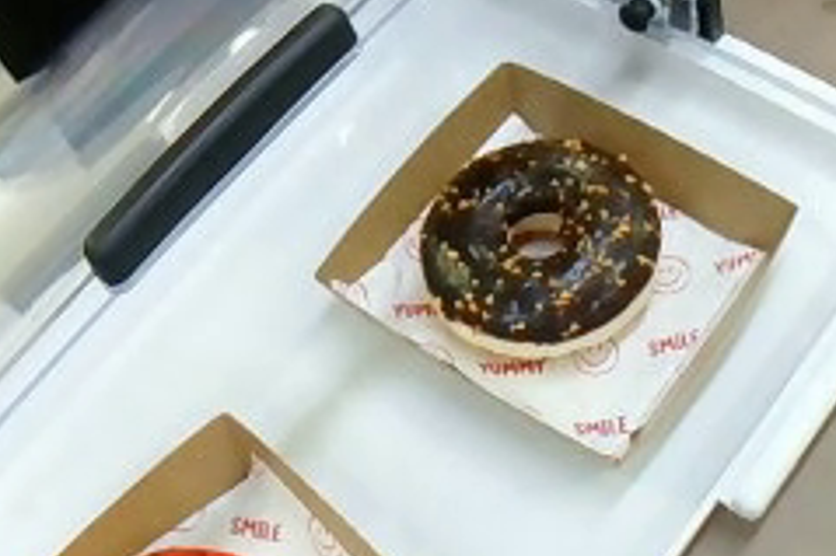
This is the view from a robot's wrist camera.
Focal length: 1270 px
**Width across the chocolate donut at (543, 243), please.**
roughly 9.1 centimeters

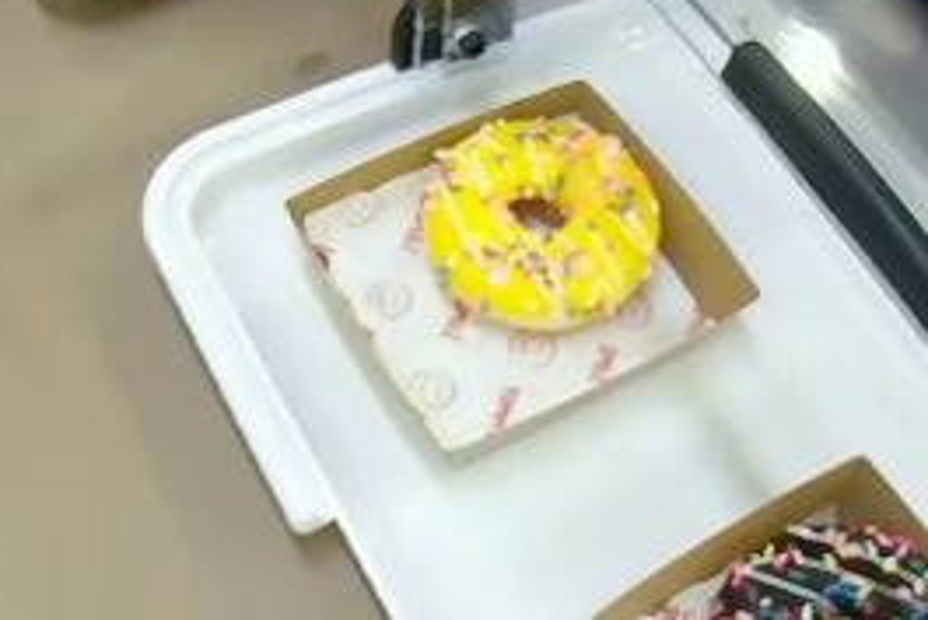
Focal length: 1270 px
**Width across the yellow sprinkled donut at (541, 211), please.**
roughly 9.2 centimeters

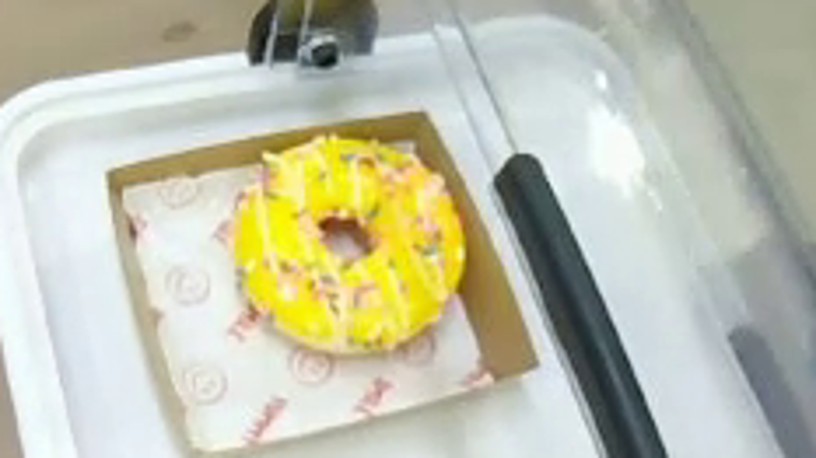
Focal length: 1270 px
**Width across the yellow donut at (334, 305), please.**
roughly 9.3 centimeters

